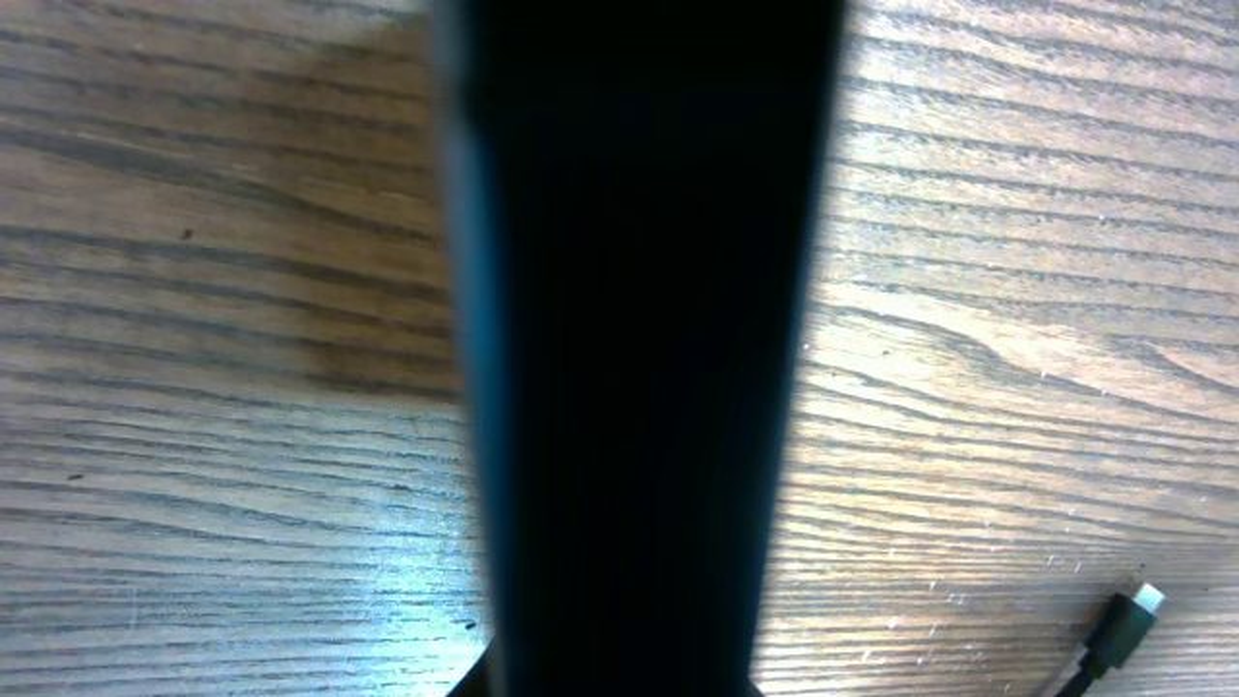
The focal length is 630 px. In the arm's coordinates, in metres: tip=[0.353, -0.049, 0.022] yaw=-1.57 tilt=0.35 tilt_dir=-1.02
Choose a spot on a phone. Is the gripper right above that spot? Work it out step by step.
Phone: at (639, 349)
Where the gripper would land: (567, 475)
Gap right in the picture ≈ 0.015 m
Gap up in the picture ≈ 0.025 m
Picture right, in the arm's axes = (cos(yaw), sin(yaw)) = (cos(-1.57), sin(-1.57)) = (0.001, -1.000)
Picture up, in the arm's axes = (-sin(yaw), cos(yaw)) = (1.000, 0.001)
Move = gap right × picture right + gap up × picture up = 0.015 × (0.001, -1.000) + 0.025 × (1.000, 0.001) = (0.025, -0.015) m
New position = tip + move = (0.353, -0.049) + (0.025, -0.015) = (0.378, -0.064) m
Length of the move = √(0.025² + (-0.015)²) = 0.029 m
Lined up (within 0.02 m)? 0.029 ≥ 0.02, so no
